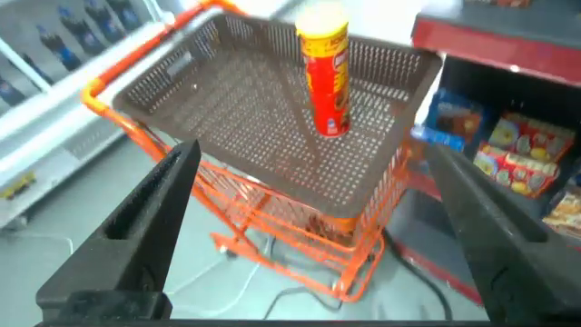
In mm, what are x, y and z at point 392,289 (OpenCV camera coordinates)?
(371, 440, 1067)

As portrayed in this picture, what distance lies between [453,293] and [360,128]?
2.758ft

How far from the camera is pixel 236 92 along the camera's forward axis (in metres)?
0.649

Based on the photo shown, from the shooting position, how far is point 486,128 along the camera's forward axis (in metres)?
0.772

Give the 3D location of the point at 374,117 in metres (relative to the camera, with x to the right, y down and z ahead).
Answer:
(0.155, -0.091, 0.543)

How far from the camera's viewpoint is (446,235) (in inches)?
42.86

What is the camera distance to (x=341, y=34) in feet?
1.228

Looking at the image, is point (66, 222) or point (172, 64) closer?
point (172, 64)

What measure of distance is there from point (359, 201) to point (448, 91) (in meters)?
0.618

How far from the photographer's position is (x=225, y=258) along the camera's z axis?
4.072 ft

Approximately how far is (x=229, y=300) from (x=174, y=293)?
0.236 m

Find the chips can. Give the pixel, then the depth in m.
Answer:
(327, 77), 0.421 m

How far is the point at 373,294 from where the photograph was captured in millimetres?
1070

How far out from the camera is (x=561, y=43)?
393mm

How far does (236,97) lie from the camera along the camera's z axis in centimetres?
64.1

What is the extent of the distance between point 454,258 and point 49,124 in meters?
1.911

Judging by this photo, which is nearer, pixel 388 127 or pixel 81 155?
pixel 388 127

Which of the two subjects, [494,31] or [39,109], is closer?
[494,31]
